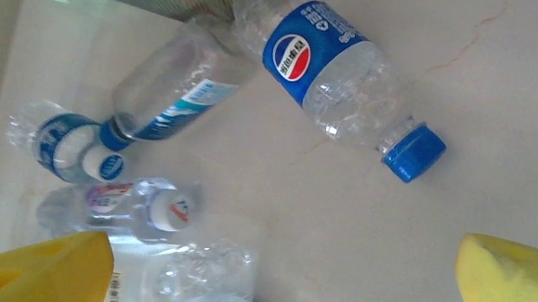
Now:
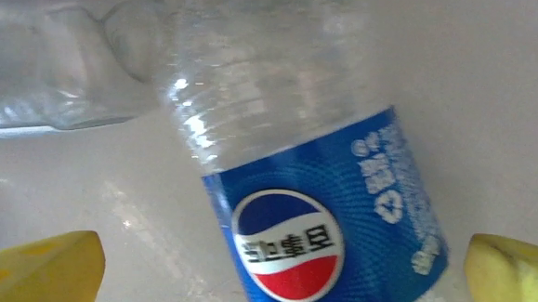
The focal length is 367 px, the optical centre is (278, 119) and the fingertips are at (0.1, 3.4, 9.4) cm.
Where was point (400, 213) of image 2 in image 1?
[327, 26]
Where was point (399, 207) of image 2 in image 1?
[327, 25]
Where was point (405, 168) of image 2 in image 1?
[328, 13]
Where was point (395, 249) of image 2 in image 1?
[329, 37]
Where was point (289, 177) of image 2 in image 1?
[283, 31]
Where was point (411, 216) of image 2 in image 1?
[334, 27]
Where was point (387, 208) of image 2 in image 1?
[321, 26]
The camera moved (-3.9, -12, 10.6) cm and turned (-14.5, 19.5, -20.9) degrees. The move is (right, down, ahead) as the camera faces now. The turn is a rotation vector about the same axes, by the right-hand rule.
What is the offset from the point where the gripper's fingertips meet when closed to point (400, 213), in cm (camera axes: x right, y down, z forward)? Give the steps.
Same point in image 1: (327, 26)
Lens distortion: small
Corrected for the turn = (327, 26) rotated by (14.5, -19.5, 20.9) degrees = (253, -77)
Disparity in y = -77 − 213 = -290 px
Pixels from centre = -77 − 119 = -196 px
Depth = (focal length × move down − pixels from centre × move ahead) / disparity = (367 × (-12) − (-196) × 10.6) / (-290) = (-4404 − (-2077.6)) / (-290) = -2326.4 / (-290) = 8.0 cm
Right of the camera = (x − centre x) × depth / focal length = (400 − 278) × 8.0 / 367 = 2.7 cm
Down from the camera = (y − centre y) × depth / focal length = (213 − 119) × 8.0 / 367 = 2.0 cm
Offset = (right, down, depth) − fingertips = (2.7, 2.0, 8.0) − (0.1, 3.4, 9.4) = (2.6, -1.4, -1.4) cm
Between the fingers? maybe
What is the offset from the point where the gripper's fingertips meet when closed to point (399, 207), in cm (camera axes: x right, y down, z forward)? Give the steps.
Same point in image 1: (327, 25)
Lens distortion: small
Corrected for the turn = (327, 25) rotated by (14.5, -19.5, 20.9) degrees = (253, -78)
Disparity in y = -78 − 207 = -285 px
Pixels from centre = -78 − 119 = -197 px
Depth = (focal length × move down − pixels from centre × move ahead) / disparity = (367 × (-12) − (-197) × 10.6) / (-285) = (-4404 − (-2088.2)) / (-285) = -2315.8 / (-285) = 8.1 cm
Right of the camera = (x − centre x) × depth / focal length = (399 − 278) × 8.1 / 367 = 2.7 cm
Down from the camera = (y − centre y) × depth / focal length = (207 − 119) × 8.1 / 367 = 1.9 cm
Offset = (right, down, depth) − fingertips = (2.7, 1.9, 8.1) − (0.1, 3.4, 9.4) = (2.6, -1.5, -1.3) cm
Between the fingers? no
